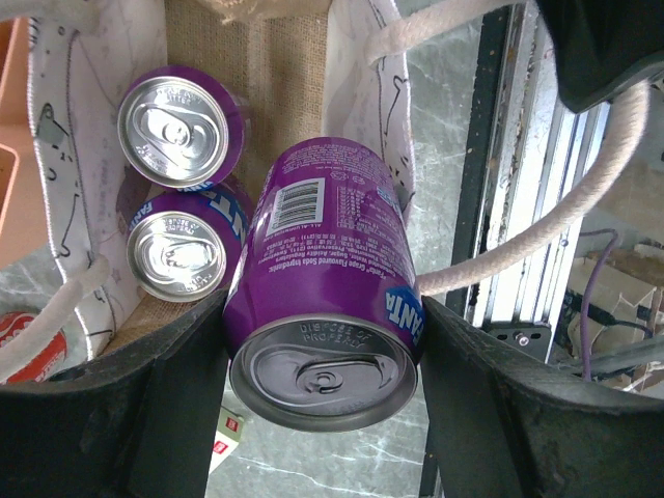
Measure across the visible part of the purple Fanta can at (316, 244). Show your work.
Real span ~ 11.4 cm
Edges: (305, 141), (336, 431)
Span in pixels = sqrt((336 - 305)**2 + (431 - 141)**2) = 292 px
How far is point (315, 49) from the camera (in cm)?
29.6
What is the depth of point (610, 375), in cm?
105.9
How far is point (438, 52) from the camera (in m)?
0.309
